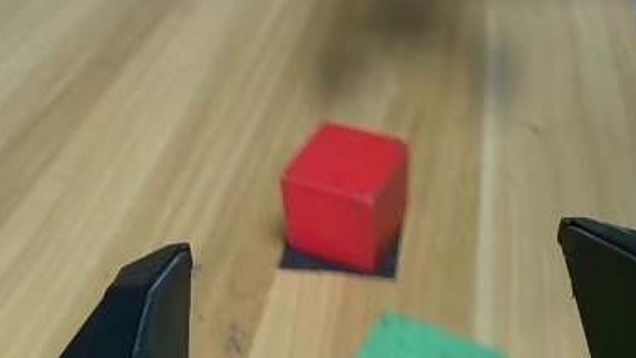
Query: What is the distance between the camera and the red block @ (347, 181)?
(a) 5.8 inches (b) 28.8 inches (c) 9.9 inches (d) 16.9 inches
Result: (c) 9.9 inches
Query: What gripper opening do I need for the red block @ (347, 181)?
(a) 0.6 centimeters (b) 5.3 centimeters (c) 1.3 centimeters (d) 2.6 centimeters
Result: (b) 5.3 centimeters
